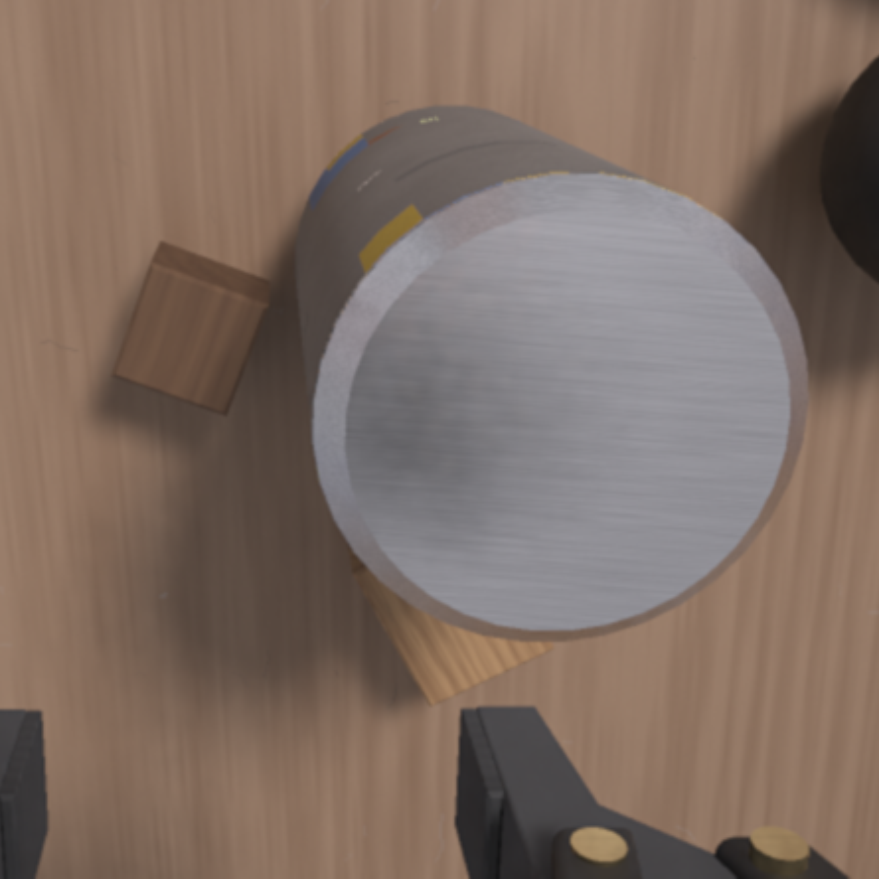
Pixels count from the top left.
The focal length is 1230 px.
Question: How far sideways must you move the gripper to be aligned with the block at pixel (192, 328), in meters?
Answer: That's 0.012 meters left.

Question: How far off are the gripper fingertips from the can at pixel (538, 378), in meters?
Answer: approx 0.062 meters

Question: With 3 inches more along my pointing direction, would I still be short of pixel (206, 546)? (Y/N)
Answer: Y

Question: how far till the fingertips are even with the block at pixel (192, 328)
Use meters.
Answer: Approx. 0.134 meters.

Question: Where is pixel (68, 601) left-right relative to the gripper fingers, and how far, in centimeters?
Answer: That's 4.5 centimeters left.

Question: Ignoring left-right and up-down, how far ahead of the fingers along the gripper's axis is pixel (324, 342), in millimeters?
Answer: Looks like 44 millimeters.

